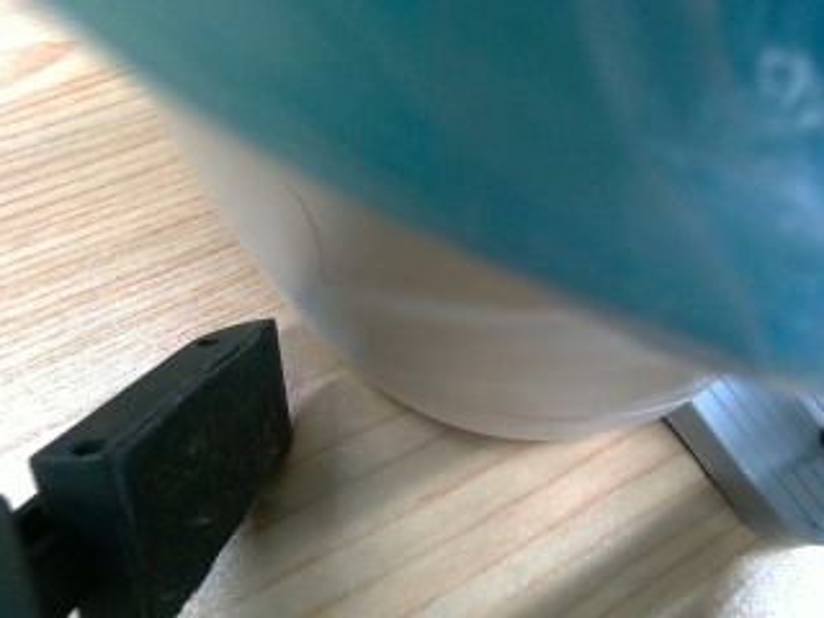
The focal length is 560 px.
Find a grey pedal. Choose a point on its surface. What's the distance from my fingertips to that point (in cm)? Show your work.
Where the fingertips would meet: pixel (544, 346), depth ≈ 11.4 cm
Grey pedal: pixel (773, 469), depth ≈ 8.4 cm
Forward = object depth − fingertip depth = 8.4 − 11.4 = -3.0 cm
Right of the fingertips ≈ 3.2 cm
Down from the fingertips ≈ 1.7 cm
Distance = √(forward² + right² + down²) = √((-3.0)² + 3.2² + 1.7²) = 4.7 cm
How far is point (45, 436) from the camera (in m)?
0.09
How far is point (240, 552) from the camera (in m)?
0.09
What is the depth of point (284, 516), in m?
0.09
